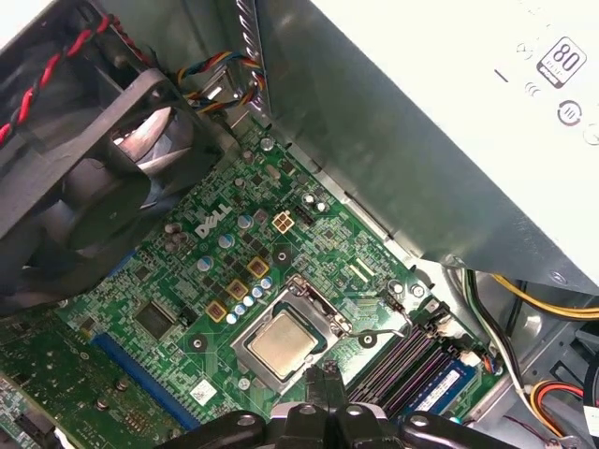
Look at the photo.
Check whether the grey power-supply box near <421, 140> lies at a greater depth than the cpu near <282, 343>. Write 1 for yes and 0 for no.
0

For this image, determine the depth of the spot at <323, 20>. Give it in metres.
0.095 m.

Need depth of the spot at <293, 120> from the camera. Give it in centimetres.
20.1 cm.

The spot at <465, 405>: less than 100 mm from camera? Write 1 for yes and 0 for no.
0

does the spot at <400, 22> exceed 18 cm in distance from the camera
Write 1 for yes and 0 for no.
0

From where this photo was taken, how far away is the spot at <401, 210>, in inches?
7.1 in.

